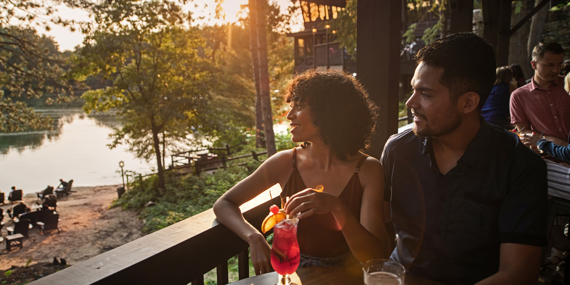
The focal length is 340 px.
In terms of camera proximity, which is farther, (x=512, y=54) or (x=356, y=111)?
(x=512, y=54)

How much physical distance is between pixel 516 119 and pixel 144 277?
3.70m

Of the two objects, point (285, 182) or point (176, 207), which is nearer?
point (285, 182)

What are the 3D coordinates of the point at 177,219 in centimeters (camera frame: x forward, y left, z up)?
(1188, 372, -266)

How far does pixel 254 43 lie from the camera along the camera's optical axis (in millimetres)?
12367

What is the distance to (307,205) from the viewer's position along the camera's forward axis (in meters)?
1.31

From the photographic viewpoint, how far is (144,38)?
14812mm

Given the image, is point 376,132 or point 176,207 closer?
point 376,132

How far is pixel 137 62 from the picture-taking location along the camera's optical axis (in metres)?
15.2

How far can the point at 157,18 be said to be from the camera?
47.4ft

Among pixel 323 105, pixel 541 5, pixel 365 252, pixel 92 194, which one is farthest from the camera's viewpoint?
pixel 92 194

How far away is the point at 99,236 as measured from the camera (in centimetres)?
1387

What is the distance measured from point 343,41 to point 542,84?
8077 millimetres

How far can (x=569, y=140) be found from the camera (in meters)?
2.24

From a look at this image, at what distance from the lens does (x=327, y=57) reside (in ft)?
53.7

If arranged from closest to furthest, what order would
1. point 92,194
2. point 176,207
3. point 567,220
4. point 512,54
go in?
1. point 567,220
2. point 512,54
3. point 176,207
4. point 92,194

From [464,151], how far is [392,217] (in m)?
0.42

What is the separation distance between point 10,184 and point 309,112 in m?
33.7

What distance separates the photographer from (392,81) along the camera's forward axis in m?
2.16

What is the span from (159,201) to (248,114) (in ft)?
33.9

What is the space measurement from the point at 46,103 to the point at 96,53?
324 cm

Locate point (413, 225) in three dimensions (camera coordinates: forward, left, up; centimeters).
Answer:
(147, -54, -35)

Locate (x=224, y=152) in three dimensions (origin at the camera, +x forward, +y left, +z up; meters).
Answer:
(20.12, 3.55, -0.61)
